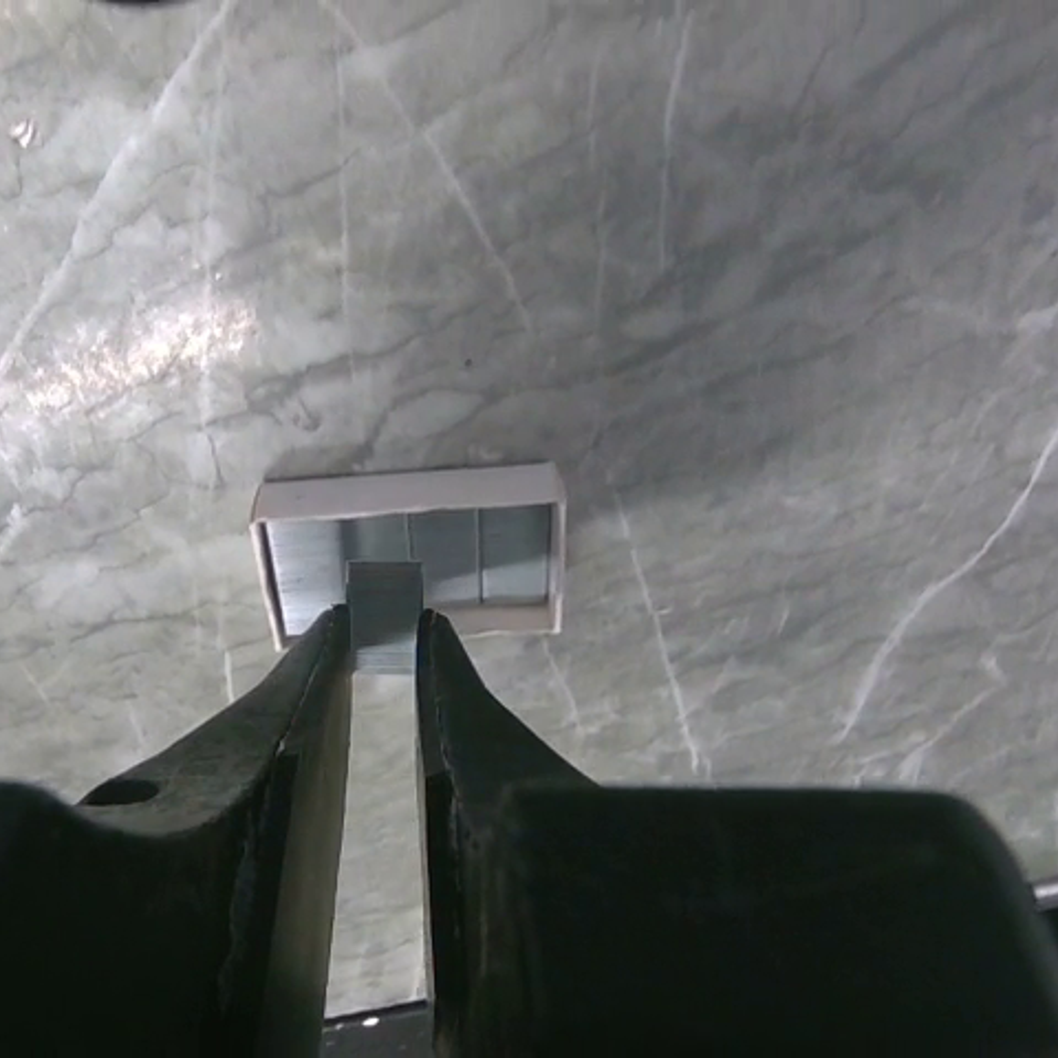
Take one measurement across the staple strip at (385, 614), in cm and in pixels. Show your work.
True span ≈ 2.0 cm
Opposite edges: (384, 564), (388, 674)
Apparent span = √((388 − 384)² + (674 − 564)²) = 110 px
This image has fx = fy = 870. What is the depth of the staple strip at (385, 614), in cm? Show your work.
Depth = focal length × true span / apparent span = 870 × 2.0 / 110 = 15.8 cm
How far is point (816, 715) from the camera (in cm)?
19.8
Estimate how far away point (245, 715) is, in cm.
9.7
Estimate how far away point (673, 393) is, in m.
0.15
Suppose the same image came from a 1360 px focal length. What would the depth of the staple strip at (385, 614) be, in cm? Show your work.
Depth = focal length × true span / apparent span = 1360 × 2.0 / 110 = 24.7 cm
